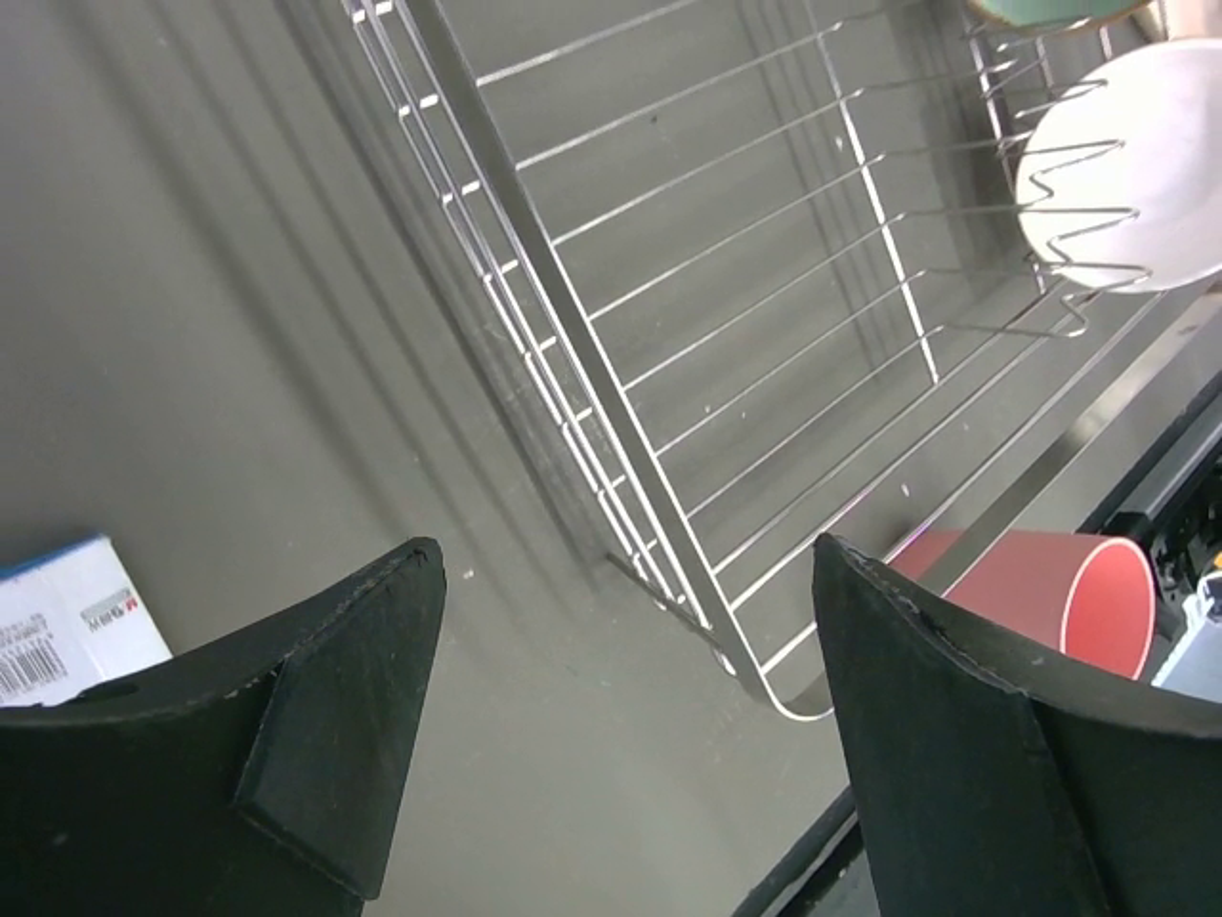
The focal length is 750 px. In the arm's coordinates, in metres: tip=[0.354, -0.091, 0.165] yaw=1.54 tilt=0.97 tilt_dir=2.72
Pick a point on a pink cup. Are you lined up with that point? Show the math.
Pink cup: at (1066, 591)
Spot straight below the gripper: (438, 509)
Error right in the picture ~ 0.241 m
Error up in the picture ~ -0.038 m
Picture right, in the arm's axes = (cos(yaw), sin(yaw)) = (cos(1.54), sin(1.54)) = (0.031, 1.000)
Picture up, in the arm's axes = (-sin(yaw), cos(yaw)) = (-1.000, 0.031)
Move = error right * picture right + error up * picture up = 0.241 * (0.031, 1.000) + (-0.038) * (-1.000, 0.031) = (0.045, 0.240) m
Target = tip + move = (0.354, -0.091) + (0.045, 0.240) = (0.399, 0.149) m
Distance to move = sqrt(0.045**2 + 0.240**2) = 0.244 m
Lined up (within 0.02 m)? 0.244 >= 0.02, so no
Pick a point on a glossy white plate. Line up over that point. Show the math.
Glossy white plate: at (1117, 182)
Spot straight below the gripper: (438, 509)
Error right in the picture ~ 0.327 m
Error up in the picture ~ 0.158 m
Picture right, in the arm's axes = (cos(yaw), sin(yaw)) = (cos(1.54), sin(1.54)) = (0.031, 1.000)
Picture up, in the arm's axes = (-sin(yaw), cos(yaw)) = (-1.000, 0.031)
Move = error right * picture right + error up * picture up = 0.327 * (0.031, 1.000) + 0.158 * (-1.000, 0.031) = (-0.148, 0.332) m
Target = tip + move = (0.354, -0.091) + (-0.148, 0.332) = (0.206, 0.241) m
Distance to move = sqrt((-0.148)**2 + 0.332**2) = 0.363 m
Lined up before the move (within 0.02 m)? 0.363 >= 0.02, so no
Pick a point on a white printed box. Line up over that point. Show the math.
White printed box: at (79, 629)
Spot straight below the gripper: (438, 509)
Error right in the picture ~ -0.109 m
Error up in the picture ~ -0.030 m
Picture right, in the arm's axes = (cos(yaw), sin(yaw)) = (cos(1.54), sin(1.54)) = (0.031, 1.000)
Picture up, in the arm's axes = (-sin(yaw), cos(yaw)) = (-1.000, 0.031)
Move = error right * picture right + error up * picture up = -0.109 * (0.031, 1.000) + (-0.030) * (-1.000, 0.031) = (0.027, -0.110) m
Target = tip + move = (0.354, -0.091) + (0.027, -0.110) = (0.381, -0.201) m
Distance to move = sqrt(0.027**2 + (-0.110)**2) = 0.113 m
Lined up before the move (within 0.02 m)? 0.113 >= 0.02, so no
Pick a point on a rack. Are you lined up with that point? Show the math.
Rack: at (732, 220)
Spot straight below the gripper: (438, 509)
Error right in the picture ~ 0.134 m
Error up in the picture ~ 0.127 m
Picture right, in the arm's axes = (cos(yaw), sin(yaw)) = (cos(1.54), sin(1.54)) = (0.031, 1.000)
Picture up, in the arm's axes = (-sin(yaw), cos(yaw)) = (-1.000, 0.031)
Move = error right * picture right + error up * picture up = 0.134 * (0.031, 1.000) + 0.127 * (-1.000, 0.031) = (-0.123, 0.138) m
Target = tip + move = (0.354, -0.091) + (-0.123, 0.138) = (0.231, 0.047) m
Distance to move = sqrt((-0.123)**2 + 0.138**2) = 0.185 m
Lined up (within 0.02 m)? 0.185 >= 0.02, so no
